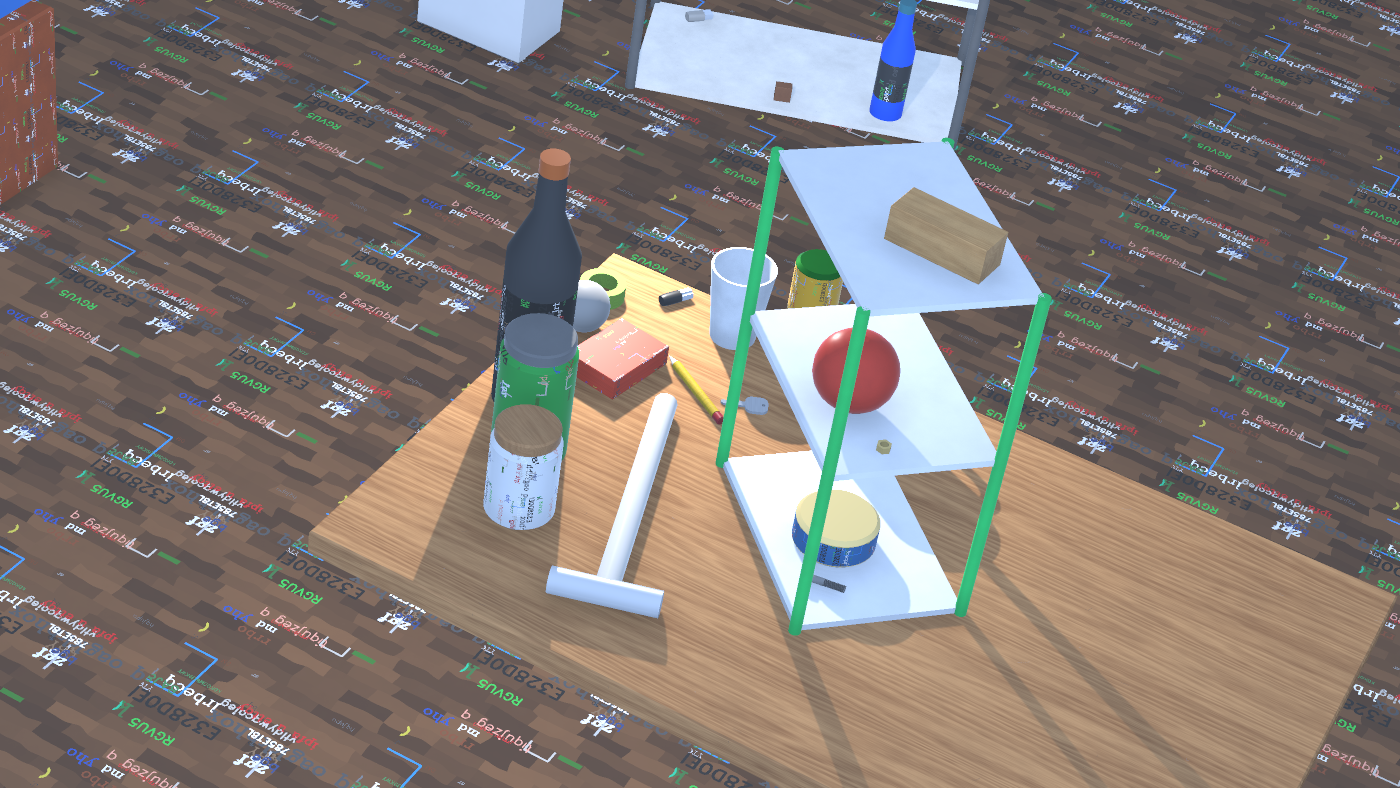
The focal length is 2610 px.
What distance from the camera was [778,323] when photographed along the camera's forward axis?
8.367ft

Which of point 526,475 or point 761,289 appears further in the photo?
point 761,289

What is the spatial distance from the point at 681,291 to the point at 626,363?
16.7cm

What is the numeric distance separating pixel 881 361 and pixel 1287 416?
1950 millimetres

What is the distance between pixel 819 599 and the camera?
8.305ft

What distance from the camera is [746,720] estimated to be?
240.2 cm

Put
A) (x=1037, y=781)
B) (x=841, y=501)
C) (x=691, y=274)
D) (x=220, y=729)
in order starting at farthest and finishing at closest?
(x=691, y=274)
(x=220, y=729)
(x=841, y=501)
(x=1037, y=781)

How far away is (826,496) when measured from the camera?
2388mm

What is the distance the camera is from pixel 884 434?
7.997 ft

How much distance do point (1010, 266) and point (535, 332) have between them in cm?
49.7

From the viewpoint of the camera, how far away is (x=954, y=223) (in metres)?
2.317

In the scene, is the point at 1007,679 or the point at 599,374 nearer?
the point at 1007,679

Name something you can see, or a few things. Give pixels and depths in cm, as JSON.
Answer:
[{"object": "plug", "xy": [675, 296], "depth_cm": 287.6}, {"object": "key", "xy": [753, 405], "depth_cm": 275.8}]

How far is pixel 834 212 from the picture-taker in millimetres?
2373

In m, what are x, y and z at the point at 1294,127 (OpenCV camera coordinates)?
(1.118, -0.501, 4.903)

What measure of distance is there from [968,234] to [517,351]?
48.8cm

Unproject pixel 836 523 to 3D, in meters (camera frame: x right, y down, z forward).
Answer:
(0.134, 0.128, 2.568)

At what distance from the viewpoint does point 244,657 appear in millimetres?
3477
